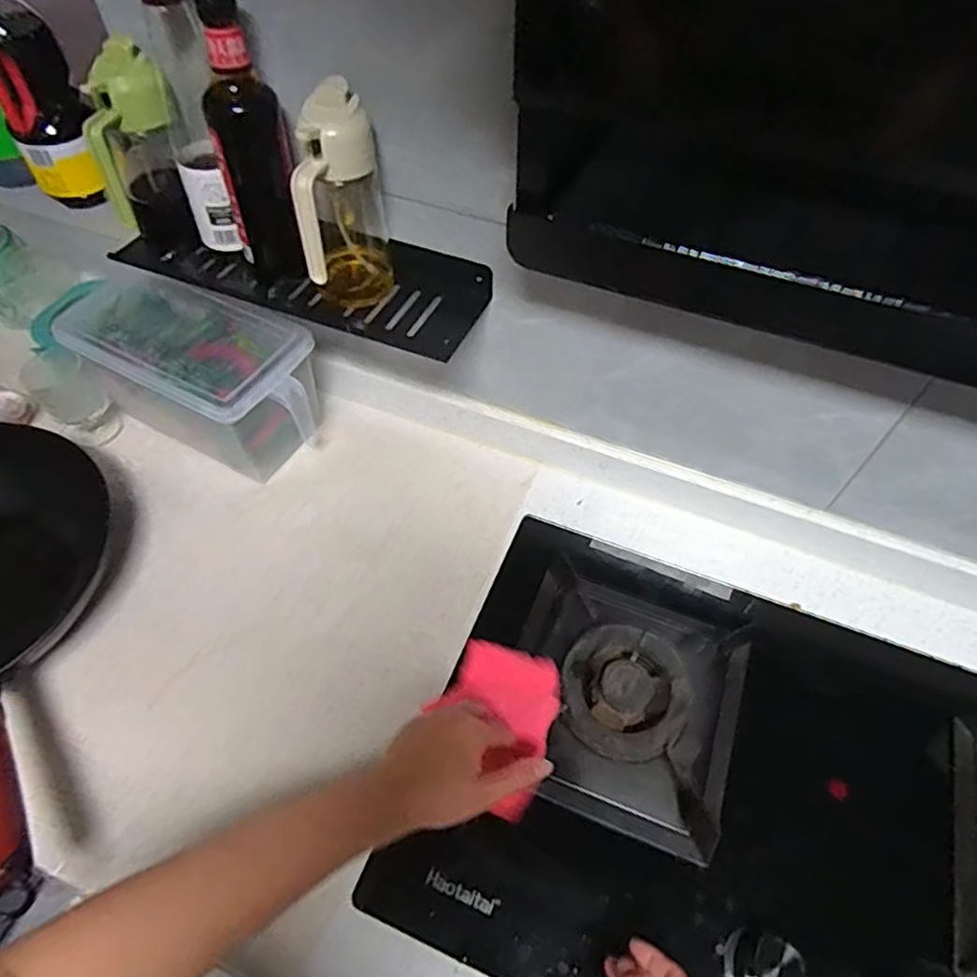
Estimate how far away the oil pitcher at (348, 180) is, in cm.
59.2
